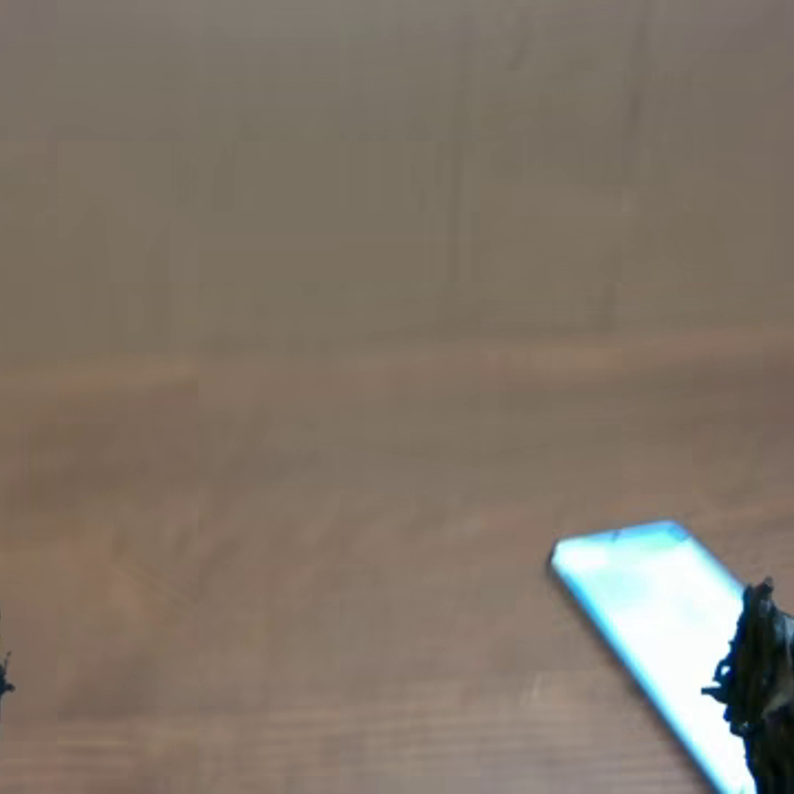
**Question:** If we only count the gripper's forward direction, how far is the phone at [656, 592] from the fingertips, in metres?
**Answer:** 0.195 metres.

**Question:** Relative to my fingertips, how far to the side is the phone, in metres?
**Answer:** 0.151 metres right.

